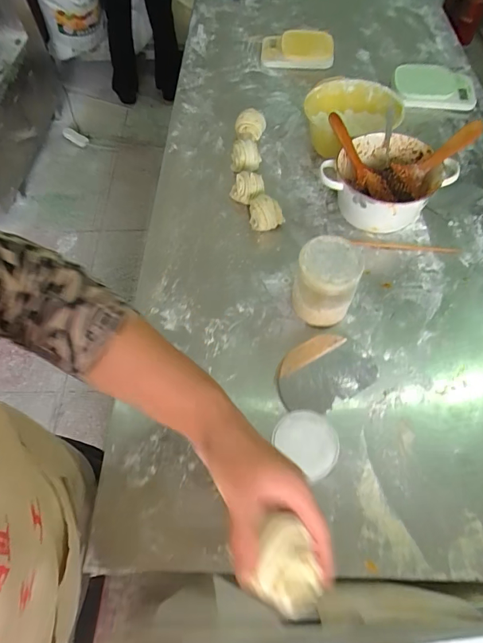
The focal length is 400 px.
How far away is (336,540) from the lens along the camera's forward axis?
20.06 inches

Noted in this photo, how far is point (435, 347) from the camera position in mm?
651

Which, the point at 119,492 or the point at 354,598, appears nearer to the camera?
the point at 354,598

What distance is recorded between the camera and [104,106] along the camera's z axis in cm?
210.4

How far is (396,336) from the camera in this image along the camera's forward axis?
0.664 metres

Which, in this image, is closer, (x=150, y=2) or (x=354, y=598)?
(x=354, y=598)

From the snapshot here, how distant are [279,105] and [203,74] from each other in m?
0.236

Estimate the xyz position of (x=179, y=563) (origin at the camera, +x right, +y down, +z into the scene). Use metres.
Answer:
(-0.078, 0.304, 0.501)

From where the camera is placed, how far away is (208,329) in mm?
672

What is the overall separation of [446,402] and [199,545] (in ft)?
1.331

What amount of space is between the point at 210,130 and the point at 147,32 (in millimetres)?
1625

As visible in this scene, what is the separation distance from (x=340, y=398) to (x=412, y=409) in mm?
106

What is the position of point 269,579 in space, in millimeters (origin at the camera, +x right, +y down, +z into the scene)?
(21, 195, 302)

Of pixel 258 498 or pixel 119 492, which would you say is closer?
pixel 258 498

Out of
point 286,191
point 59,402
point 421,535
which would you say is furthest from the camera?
point 59,402

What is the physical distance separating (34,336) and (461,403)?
1.893ft

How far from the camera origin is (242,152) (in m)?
0.828

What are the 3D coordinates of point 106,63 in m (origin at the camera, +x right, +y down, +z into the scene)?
(-0.779, -1.493, 2.315)

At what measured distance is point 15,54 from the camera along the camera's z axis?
183.6 cm

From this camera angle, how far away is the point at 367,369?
24.81 inches

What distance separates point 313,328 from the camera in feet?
2.206

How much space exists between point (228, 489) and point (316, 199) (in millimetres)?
665

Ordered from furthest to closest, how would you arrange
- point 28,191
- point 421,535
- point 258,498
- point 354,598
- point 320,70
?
point 28,191 > point 320,70 > point 421,535 > point 354,598 > point 258,498
